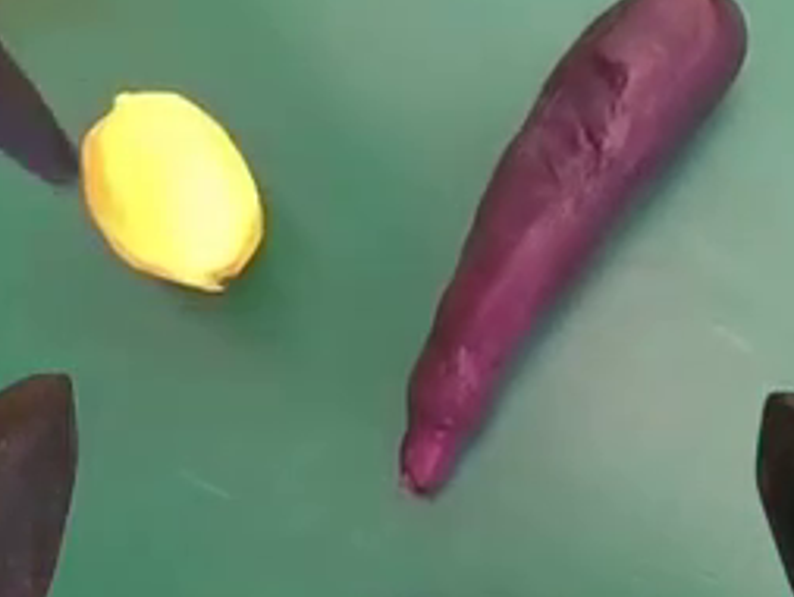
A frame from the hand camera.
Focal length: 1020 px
- true width of the yellow lemon-like fruit at (174, 196): 61 millimetres
- the eggplant at (648, 70) distance to camera: 277 millimetres
